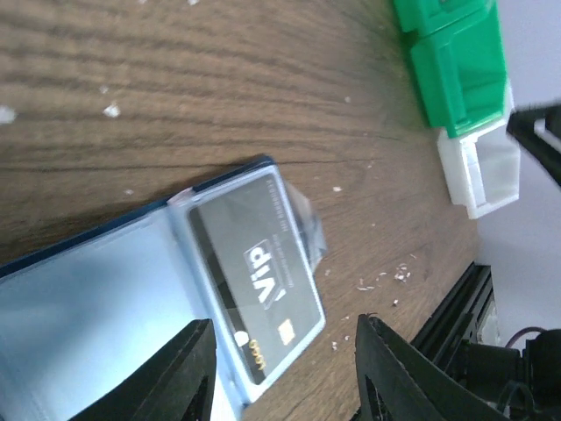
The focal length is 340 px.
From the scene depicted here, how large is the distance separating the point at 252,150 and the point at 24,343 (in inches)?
4.94

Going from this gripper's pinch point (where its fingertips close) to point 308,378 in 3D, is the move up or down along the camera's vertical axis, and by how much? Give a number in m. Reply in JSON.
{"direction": "down", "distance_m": 0.062}

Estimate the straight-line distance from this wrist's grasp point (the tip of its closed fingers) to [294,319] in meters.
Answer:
0.080

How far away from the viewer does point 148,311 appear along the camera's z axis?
0.382 ft

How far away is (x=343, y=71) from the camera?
0.888 feet

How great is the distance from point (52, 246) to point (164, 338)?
47 mm

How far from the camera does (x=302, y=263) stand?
0.181m

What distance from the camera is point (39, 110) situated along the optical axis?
0.355 ft

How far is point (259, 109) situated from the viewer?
19.0 cm

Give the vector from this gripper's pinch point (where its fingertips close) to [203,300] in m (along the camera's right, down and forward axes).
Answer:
(-0.032, -0.001, 0.038)

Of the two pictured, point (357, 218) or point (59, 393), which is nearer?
point (59, 393)

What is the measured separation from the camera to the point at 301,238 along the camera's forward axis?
182 mm

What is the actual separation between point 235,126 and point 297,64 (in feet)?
0.261

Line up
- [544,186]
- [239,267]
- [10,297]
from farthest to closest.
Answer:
1. [544,186]
2. [239,267]
3. [10,297]

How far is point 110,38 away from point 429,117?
39.4 cm

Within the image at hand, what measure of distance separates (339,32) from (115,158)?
0.723ft

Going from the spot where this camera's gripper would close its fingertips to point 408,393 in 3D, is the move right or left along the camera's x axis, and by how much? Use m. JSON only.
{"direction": "right", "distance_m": 0.021}

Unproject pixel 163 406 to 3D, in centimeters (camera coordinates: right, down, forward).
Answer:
(-2.1, 3.4, 5.9)

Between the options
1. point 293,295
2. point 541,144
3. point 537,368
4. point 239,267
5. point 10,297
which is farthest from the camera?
point 537,368

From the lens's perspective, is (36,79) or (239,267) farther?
(239,267)

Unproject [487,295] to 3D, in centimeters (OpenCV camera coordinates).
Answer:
(37.3, 14.9, 62.2)

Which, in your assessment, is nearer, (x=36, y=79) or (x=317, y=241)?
(x=36, y=79)

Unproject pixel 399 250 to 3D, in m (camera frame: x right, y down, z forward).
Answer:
(0.109, 0.035, 0.326)

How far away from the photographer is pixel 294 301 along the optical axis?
0.570 feet

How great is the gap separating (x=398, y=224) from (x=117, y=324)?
0.903 feet

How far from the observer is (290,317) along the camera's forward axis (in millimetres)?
171

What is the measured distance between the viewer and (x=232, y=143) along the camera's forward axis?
6.75 inches
